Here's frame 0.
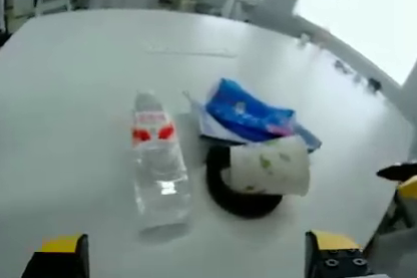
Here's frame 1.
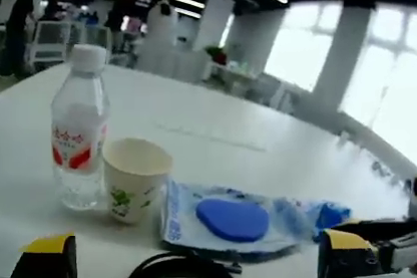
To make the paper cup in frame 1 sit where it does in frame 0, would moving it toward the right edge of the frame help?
yes
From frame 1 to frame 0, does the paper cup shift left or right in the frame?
right
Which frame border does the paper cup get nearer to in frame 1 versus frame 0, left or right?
left
